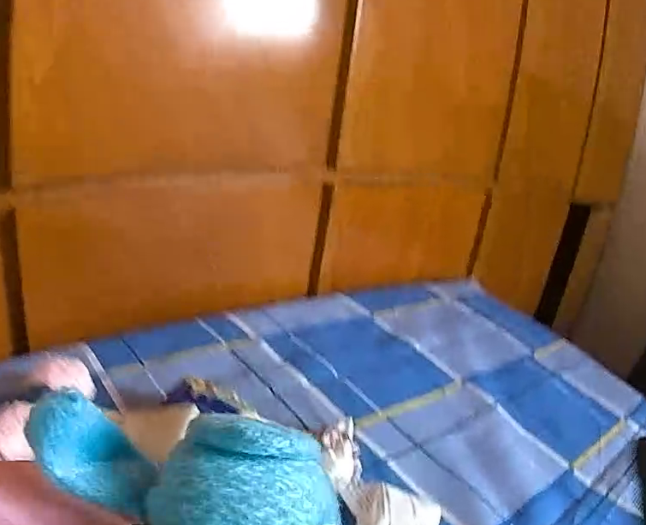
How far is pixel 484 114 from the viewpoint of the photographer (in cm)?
83.6

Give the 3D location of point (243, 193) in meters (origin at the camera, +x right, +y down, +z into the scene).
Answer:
(-0.088, -0.080, 0.598)

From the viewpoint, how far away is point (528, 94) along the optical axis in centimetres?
89.9

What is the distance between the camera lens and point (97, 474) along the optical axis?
0.116 meters

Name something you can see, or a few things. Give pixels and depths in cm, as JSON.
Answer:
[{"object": "bed", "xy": [458, 402], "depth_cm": 52.5}]

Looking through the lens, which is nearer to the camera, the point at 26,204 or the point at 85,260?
the point at 26,204

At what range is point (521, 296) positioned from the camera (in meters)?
1.173

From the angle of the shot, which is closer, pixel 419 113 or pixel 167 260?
pixel 167 260

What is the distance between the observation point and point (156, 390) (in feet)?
1.453

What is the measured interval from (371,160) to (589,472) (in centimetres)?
46.7

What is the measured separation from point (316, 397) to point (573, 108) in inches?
36.23

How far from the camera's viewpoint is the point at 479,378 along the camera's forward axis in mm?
583

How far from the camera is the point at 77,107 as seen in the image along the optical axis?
17.29 inches

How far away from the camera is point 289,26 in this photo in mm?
556

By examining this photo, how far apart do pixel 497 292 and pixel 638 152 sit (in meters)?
0.747

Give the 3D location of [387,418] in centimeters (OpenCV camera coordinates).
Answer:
(6.2, 14.2, 47.5)

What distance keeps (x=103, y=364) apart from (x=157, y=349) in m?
0.062

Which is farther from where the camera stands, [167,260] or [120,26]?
[167,260]
